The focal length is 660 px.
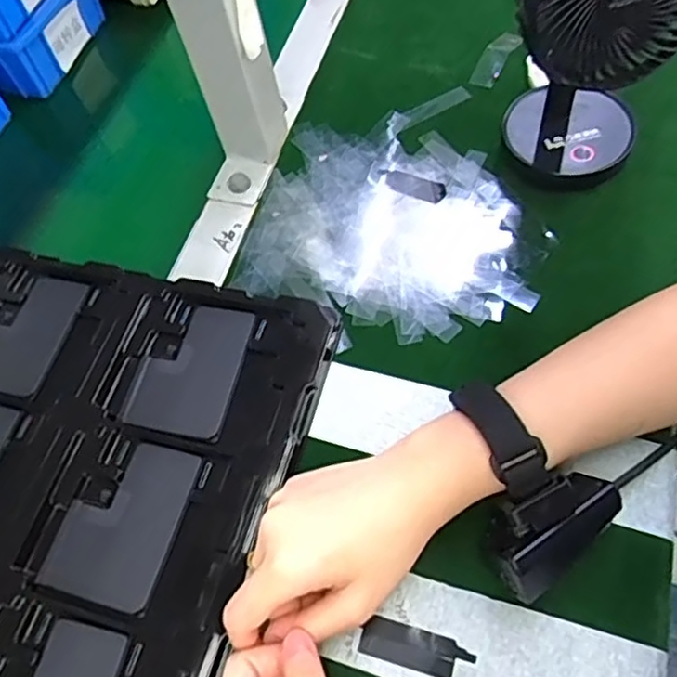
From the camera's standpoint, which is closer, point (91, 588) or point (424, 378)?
point (91, 588)

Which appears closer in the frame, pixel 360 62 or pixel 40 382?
pixel 40 382

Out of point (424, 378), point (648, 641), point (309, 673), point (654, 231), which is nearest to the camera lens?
point (309, 673)

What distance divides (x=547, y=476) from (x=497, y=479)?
0.085ft

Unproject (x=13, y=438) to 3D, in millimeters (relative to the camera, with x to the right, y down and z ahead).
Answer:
(-208, 64, 425)

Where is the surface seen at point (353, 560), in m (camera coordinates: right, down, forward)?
(0.007, 0.105, 0.318)

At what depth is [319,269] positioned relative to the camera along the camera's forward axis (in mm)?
467

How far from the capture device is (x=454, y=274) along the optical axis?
455mm

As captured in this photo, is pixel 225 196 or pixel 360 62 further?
pixel 360 62

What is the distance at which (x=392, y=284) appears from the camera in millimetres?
455

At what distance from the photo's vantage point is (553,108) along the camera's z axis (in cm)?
48.8

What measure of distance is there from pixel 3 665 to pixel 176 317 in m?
0.22

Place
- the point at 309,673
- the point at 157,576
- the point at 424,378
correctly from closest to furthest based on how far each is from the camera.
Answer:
the point at 309,673
the point at 157,576
the point at 424,378

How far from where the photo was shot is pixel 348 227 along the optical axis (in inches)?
19.13

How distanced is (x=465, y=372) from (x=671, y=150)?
0.26 metres

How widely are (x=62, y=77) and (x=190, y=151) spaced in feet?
0.55

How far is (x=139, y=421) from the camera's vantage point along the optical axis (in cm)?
41.7

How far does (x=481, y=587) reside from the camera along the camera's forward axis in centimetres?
35.7

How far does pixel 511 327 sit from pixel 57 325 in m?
0.31

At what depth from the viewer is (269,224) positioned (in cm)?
49.4

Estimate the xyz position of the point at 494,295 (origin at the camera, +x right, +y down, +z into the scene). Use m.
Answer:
(0.105, -0.029, 0.443)

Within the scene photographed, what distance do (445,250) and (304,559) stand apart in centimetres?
24.5

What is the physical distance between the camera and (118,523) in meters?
0.39
